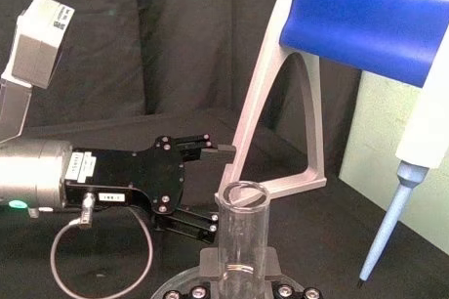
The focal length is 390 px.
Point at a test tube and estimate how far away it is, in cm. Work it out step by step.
Location: (243, 282)
Edge pixels: (219, 259), (265, 259)
Size in the image = 265 − 219 = 46 px
True size ≈ 1.6 cm
Depth = focal length × true size ÷ size in the image = 390 × 1.6 ÷ 46 = 13.6 cm
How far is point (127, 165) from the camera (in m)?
0.332
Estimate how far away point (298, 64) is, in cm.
46.3
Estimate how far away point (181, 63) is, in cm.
78.2
